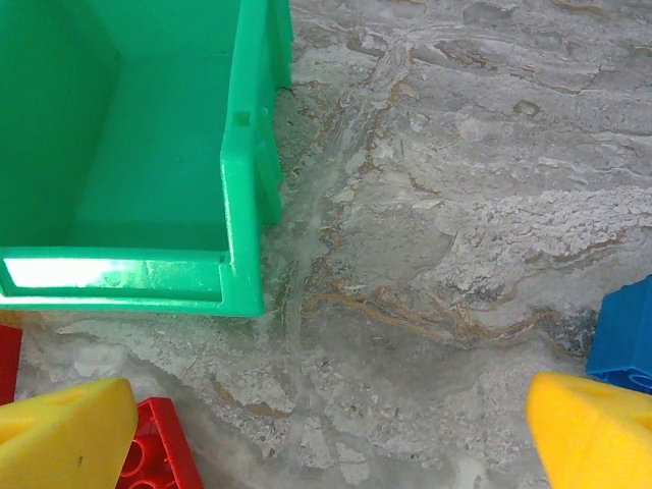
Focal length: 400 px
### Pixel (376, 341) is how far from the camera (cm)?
18.1 cm

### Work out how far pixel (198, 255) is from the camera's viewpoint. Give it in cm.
15.2 cm

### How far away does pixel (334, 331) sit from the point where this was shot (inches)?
7.3 in

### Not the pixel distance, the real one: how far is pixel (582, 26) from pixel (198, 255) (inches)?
10.6 in

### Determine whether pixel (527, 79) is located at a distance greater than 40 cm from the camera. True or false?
false

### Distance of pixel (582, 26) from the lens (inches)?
9.7 in

